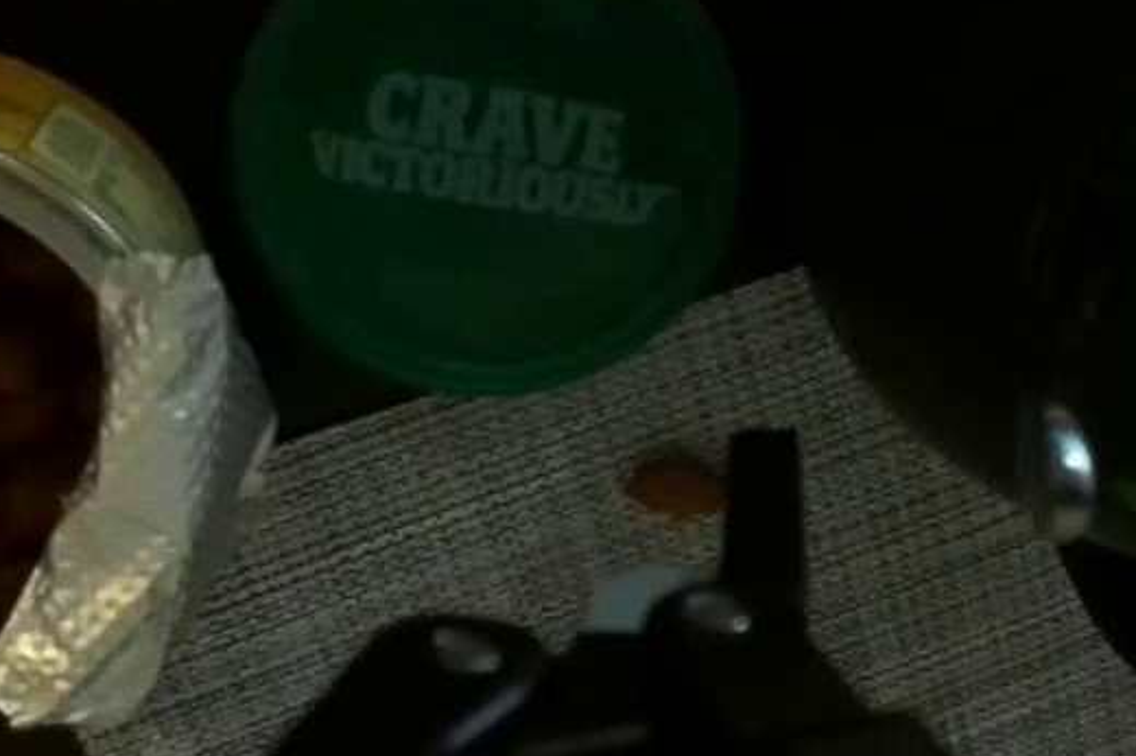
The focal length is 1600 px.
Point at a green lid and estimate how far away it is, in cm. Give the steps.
Position in the image: (486, 147)
Endpoints: (230, 146), (739, 146)
Span in pixels = 739 - 230 = 509 px
Physical span ~ 8.5 cm
Distance from the camera = focal length * physical span / span in pixels = 1600 * 8.5 / 509 = 26.7 cm
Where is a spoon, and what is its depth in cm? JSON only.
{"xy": [1062, 468], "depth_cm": 14.7}
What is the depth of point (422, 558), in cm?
29.7
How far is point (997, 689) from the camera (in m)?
0.34
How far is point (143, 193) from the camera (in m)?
0.23
